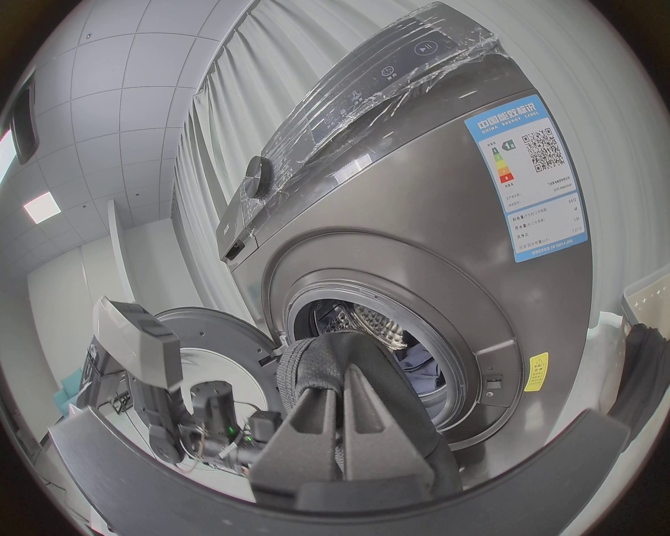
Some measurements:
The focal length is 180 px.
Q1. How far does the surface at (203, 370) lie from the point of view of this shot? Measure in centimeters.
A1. Close to 30.8 cm.

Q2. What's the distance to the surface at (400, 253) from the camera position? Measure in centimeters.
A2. Somewhere near 16.4 cm.

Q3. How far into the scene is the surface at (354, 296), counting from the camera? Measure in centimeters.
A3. 20.7 cm from the camera.

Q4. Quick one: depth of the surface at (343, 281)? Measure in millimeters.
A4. 218 mm or so.

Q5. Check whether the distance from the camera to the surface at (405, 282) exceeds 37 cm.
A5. no

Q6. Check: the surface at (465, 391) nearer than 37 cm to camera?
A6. yes

